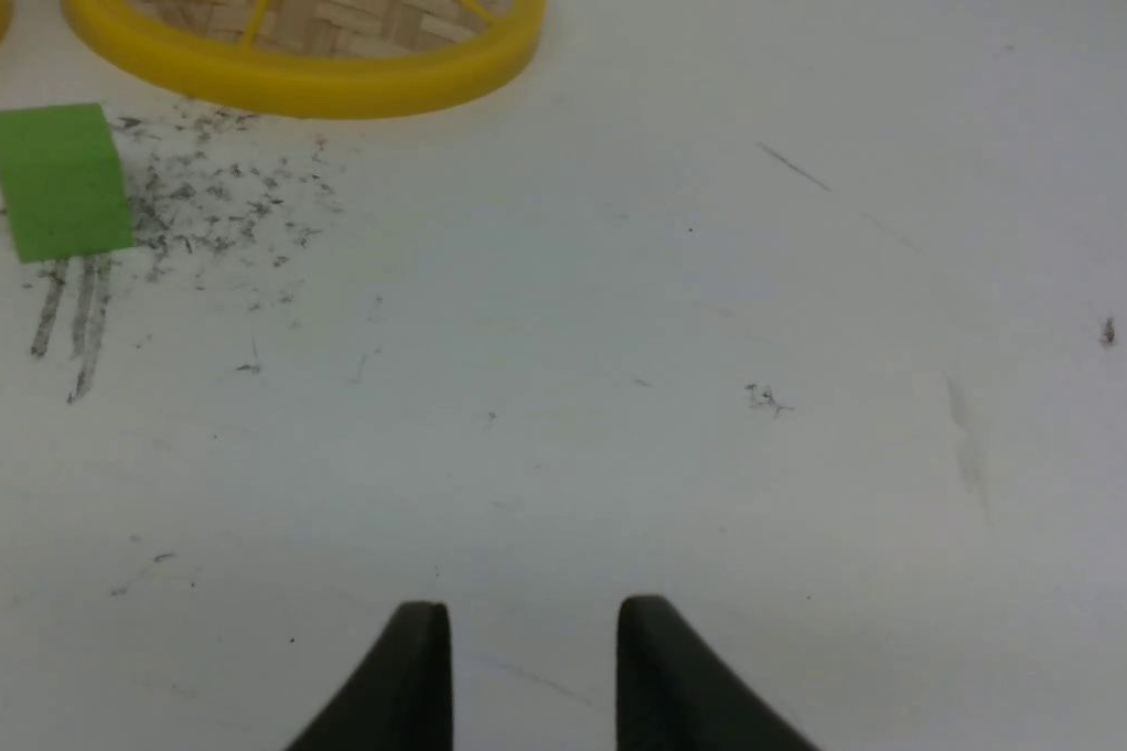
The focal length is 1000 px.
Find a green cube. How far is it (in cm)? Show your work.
Location: (52, 141)
Endpoints: (47, 107), (73, 254)
Size in the image = √((73 − 47)² + (254 − 107)²) = 149 px
Physical size ≈ 3.9 cm
Distance = focal length × physical size / size in the image = 1000 × 3.9 / 149 = 26.2 cm
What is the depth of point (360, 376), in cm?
25.2
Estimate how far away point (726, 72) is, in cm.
39.9
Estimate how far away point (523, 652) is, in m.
0.203
